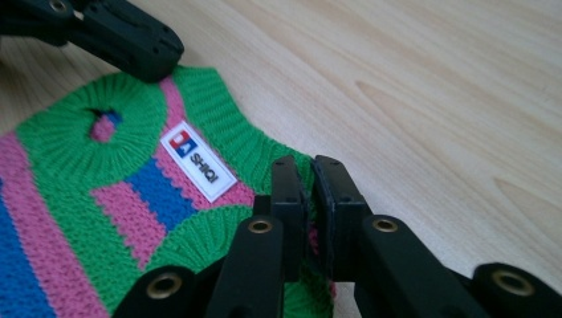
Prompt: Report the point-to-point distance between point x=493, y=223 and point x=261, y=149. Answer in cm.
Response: Approximately 9.7 cm

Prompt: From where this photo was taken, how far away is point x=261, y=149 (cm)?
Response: Approximately 11.8 cm

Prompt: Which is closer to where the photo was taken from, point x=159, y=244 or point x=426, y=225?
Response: Point x=159, y=244

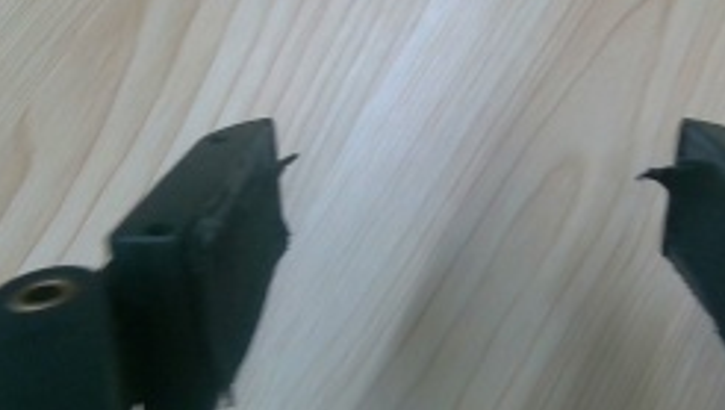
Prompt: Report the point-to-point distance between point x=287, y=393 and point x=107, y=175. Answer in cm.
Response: Approximately 7.2 cm

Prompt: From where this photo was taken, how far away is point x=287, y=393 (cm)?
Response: Approximately 13.7 cm

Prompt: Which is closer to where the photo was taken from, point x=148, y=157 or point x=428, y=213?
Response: Point x=428, y=213

